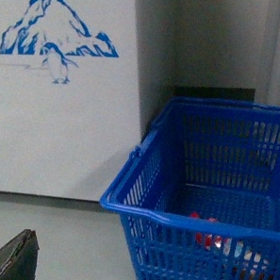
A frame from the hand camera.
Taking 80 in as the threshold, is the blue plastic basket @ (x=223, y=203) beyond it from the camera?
No
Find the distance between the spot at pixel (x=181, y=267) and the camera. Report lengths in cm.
I'd say 67.4 cm.
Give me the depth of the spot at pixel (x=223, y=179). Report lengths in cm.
Its depth is about 98.6 cm.
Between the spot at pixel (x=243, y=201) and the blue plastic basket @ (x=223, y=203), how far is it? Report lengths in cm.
I get 5.6 cm.
